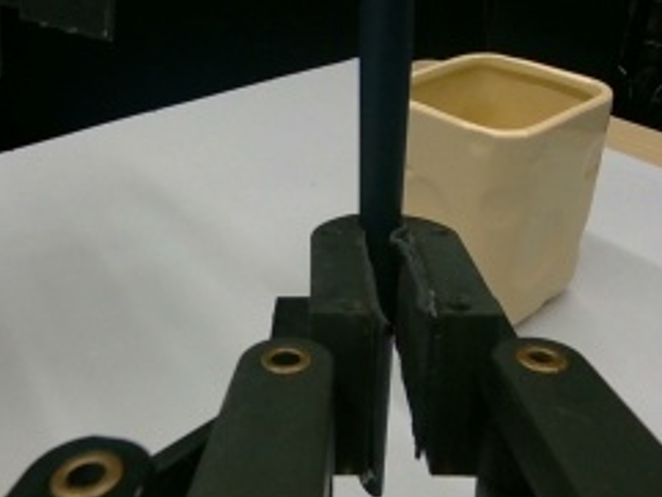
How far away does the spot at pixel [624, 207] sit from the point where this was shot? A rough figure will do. ~381 mm.
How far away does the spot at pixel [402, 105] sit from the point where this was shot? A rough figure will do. ~79 mm.
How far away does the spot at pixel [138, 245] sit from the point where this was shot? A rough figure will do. ~371 mm.
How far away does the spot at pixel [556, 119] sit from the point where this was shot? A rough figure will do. ~234 mm.
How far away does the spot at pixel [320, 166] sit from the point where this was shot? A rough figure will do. ~449 mm.
